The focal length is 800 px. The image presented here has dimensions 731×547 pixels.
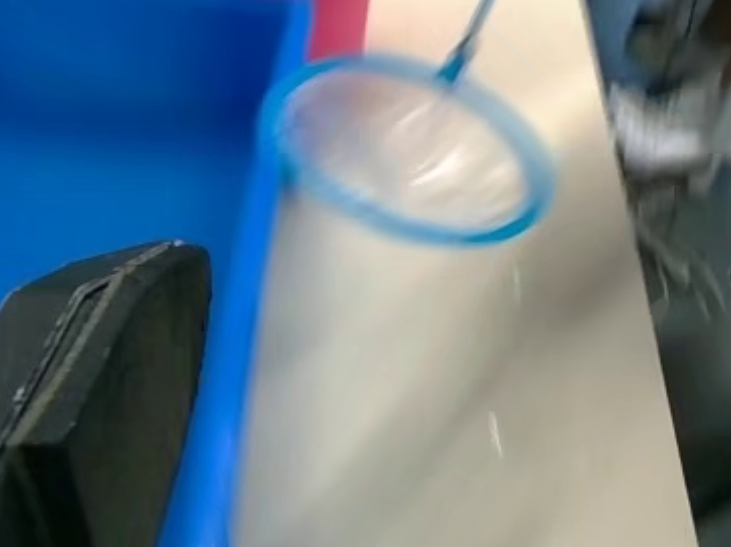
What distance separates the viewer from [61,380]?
63 millimetres

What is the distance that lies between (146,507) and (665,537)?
0.773 feet

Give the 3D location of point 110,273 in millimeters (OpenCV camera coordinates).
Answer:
(-24, 0, 77)

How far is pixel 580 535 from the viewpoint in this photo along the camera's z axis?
26.0 cm

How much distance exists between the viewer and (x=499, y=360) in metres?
0.32

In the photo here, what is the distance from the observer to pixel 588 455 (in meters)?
0.28

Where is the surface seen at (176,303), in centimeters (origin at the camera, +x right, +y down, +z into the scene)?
(-2.0, 0.3, 8.5)

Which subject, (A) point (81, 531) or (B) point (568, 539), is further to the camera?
(B) point (568, 539)

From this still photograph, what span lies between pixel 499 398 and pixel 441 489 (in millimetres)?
48

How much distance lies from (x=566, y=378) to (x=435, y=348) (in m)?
0.05

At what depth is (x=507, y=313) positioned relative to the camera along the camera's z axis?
0.34m

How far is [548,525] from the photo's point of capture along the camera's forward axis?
0.861 feet

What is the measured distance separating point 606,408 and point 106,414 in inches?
10.52

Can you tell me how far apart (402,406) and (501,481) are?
0.151 feet

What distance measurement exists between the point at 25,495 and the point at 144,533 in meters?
0.02

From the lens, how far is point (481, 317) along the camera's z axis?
13.05 inches

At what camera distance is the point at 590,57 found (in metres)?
0.50

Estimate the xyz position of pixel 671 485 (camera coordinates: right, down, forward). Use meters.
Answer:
(0.112, 0.077, 0.279)

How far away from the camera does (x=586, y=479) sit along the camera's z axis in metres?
0.28
